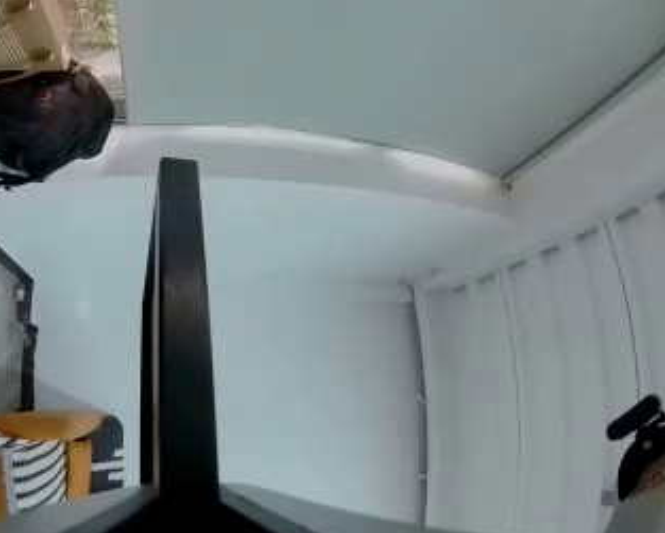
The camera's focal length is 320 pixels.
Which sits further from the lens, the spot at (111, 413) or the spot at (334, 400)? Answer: the spot at (334, 400)
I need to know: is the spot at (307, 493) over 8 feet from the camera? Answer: no
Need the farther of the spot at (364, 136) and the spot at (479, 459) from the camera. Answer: the spot at (479, 459)
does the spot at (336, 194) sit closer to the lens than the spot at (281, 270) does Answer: yes
